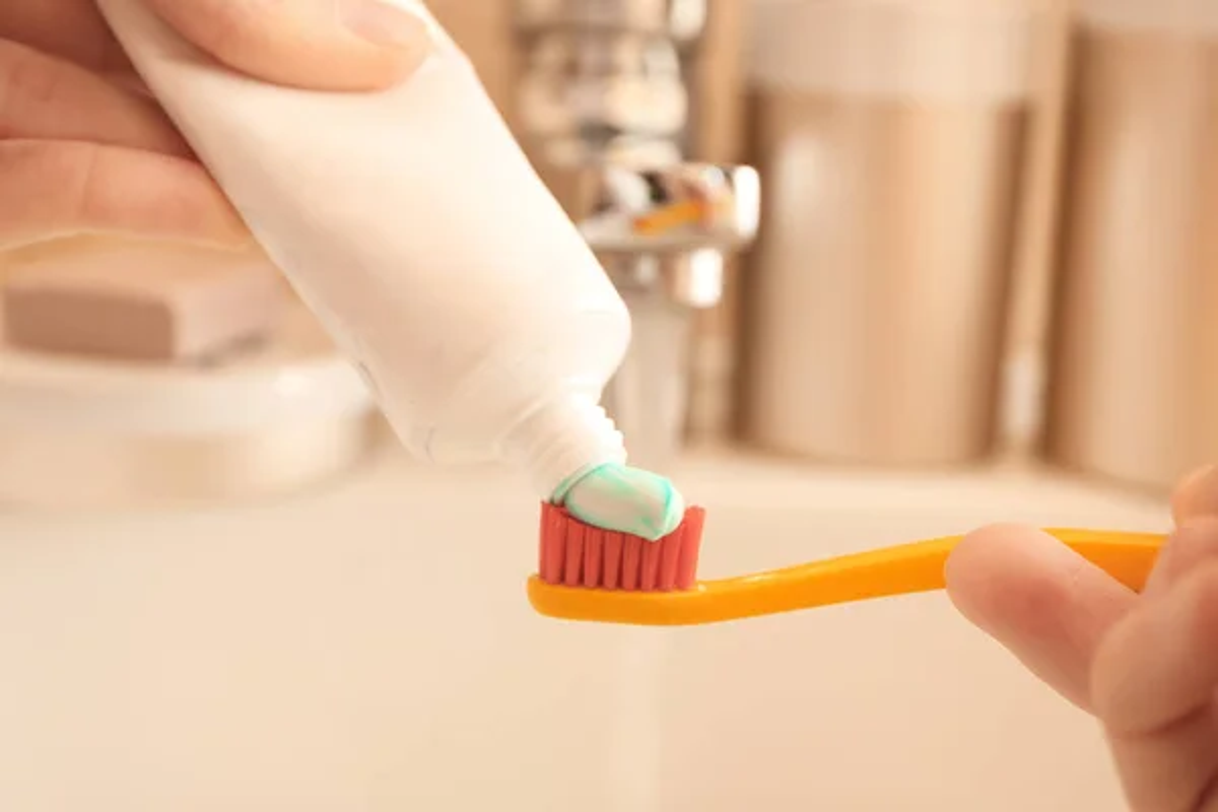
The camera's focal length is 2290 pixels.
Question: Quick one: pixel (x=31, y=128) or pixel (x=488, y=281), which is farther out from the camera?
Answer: Pixel (x=31, y=128) lies farther out.

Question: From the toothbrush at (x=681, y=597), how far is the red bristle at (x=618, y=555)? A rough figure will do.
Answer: 13 mm or so.

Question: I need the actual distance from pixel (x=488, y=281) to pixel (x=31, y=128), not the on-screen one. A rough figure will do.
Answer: About 112 mm, straight-line.

